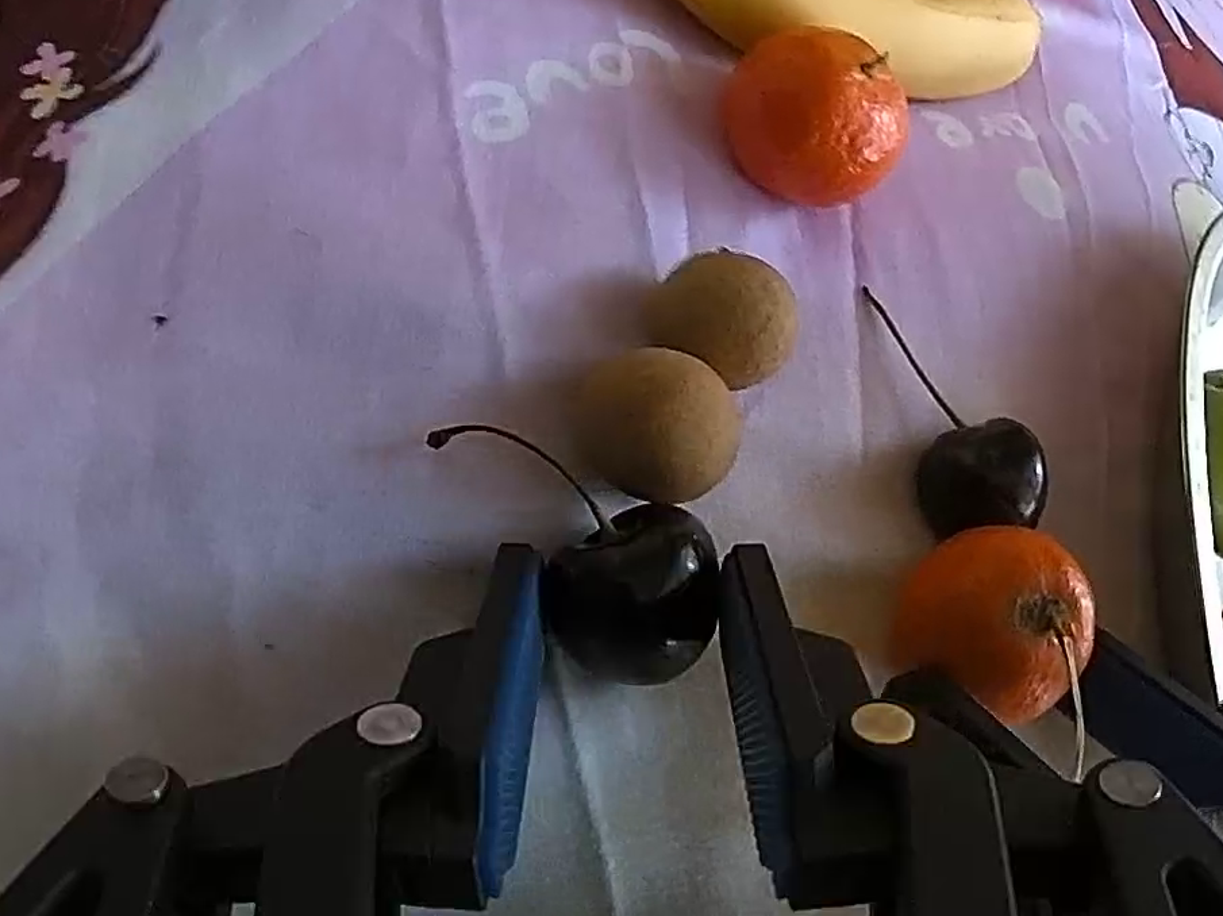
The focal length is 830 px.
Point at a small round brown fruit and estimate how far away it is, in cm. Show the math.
Position in the image: (720, 310)
Opposite edges: (667, 277), (791, 351)
Apparent size = √((791 − 667)² + (351 − 277)²) = 144 px
True size ≈ 2.5 cm
Depth = focal length × true size ÷ apparent size = 830 × 2.5 ÷ 144 = 14.4 cm
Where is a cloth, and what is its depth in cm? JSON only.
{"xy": [15, 315], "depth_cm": 11.4}
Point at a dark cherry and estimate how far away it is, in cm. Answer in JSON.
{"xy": [630, 596], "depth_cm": 11.5}
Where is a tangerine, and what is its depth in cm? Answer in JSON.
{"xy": [818, 126], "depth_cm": 15.9}
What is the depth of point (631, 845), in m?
0.12
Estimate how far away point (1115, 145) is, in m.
0.24
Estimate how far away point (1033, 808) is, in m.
0.07
